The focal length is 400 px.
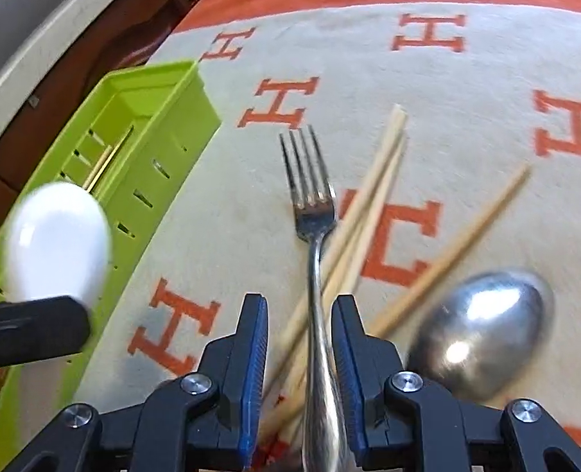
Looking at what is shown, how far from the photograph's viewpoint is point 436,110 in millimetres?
184

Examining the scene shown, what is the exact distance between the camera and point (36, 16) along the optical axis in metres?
0.36

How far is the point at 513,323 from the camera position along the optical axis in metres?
0.12

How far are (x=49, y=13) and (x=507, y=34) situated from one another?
507 mm

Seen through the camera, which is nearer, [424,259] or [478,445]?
[478,445]

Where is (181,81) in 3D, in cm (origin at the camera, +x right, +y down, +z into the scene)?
(-6.4, -8.9, 21.1)

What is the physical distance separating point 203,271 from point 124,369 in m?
0.07

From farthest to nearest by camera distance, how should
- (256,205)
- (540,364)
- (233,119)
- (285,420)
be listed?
(233,119) > (256,205) > (285,420) > (540,364)

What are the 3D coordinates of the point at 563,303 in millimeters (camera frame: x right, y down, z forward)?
(101, 27, 119)

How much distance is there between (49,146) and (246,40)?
0.27 meters

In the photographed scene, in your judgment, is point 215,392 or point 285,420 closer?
point 215,392

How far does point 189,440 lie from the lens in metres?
0.07

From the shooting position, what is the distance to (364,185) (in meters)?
0.18

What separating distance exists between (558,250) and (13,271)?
0.20 metres

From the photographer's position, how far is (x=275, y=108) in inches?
9.31

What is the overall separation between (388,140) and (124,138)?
0.697 feet

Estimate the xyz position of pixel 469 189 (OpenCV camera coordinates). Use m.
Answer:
(0.078, -0.020, 0.158)

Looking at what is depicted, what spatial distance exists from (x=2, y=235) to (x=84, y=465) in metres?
0.25

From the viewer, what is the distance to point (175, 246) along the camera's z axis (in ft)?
0.70

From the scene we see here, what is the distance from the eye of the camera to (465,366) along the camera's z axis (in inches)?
4.63

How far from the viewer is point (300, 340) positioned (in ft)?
0.52

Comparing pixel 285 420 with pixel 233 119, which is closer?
pixel 285 420

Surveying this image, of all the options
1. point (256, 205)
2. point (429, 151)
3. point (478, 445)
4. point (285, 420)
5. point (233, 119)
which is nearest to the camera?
point (478, 445)
